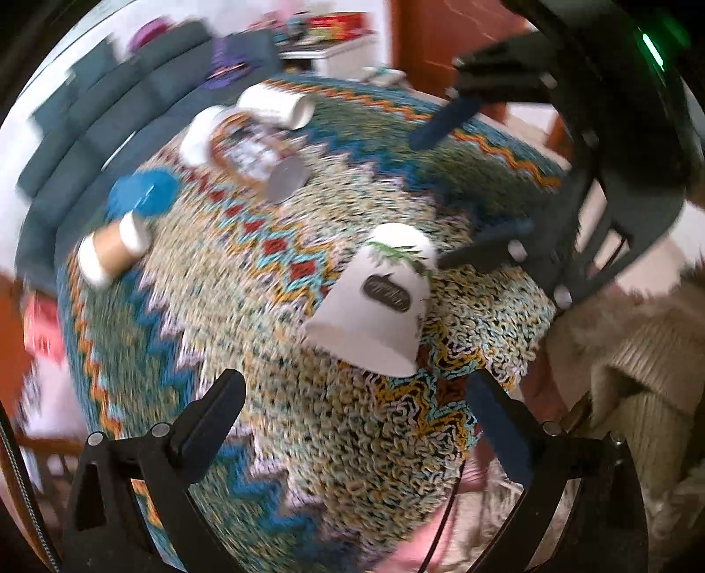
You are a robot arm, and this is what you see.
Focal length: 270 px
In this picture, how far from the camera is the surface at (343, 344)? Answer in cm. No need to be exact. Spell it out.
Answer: Fifteen centimetres
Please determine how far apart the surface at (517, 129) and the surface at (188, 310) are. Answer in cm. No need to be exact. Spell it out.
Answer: One hundred ninety-seven centimetres
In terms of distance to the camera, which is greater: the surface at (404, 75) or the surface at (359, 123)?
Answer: The surface at (404, 75)
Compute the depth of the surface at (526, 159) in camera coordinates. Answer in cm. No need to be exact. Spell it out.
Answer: Twenty-seven centimetres
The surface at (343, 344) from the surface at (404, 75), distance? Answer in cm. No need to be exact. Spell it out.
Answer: Two hundred nine centimetres
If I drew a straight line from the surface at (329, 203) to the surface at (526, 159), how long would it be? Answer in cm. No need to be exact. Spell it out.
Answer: Twenty-six centimetres
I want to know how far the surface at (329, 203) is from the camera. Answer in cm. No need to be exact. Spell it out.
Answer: Twenty-five centimetres
